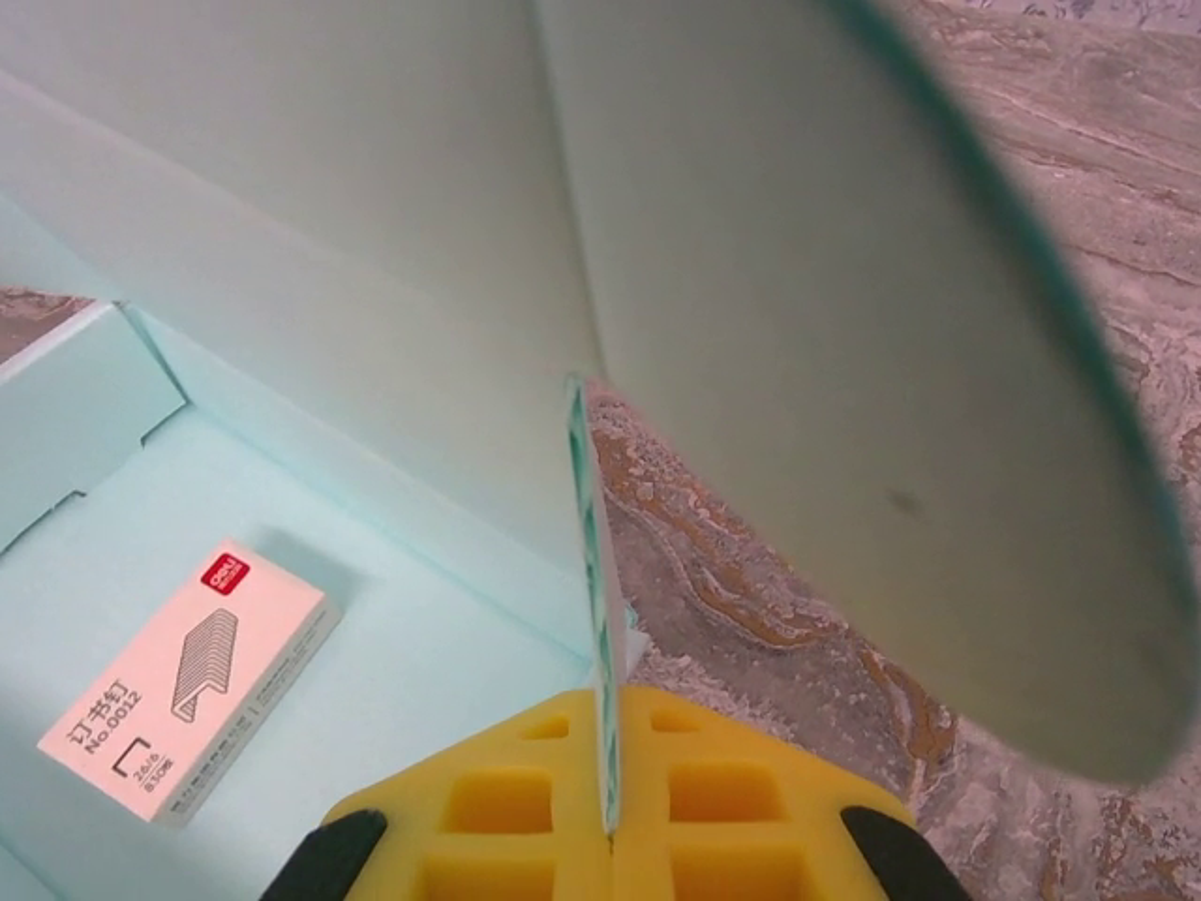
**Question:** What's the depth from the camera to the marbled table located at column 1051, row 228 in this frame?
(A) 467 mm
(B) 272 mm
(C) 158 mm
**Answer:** B

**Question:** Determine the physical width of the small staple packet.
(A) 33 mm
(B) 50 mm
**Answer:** A

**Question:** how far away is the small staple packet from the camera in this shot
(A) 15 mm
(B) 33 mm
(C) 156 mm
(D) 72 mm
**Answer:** C

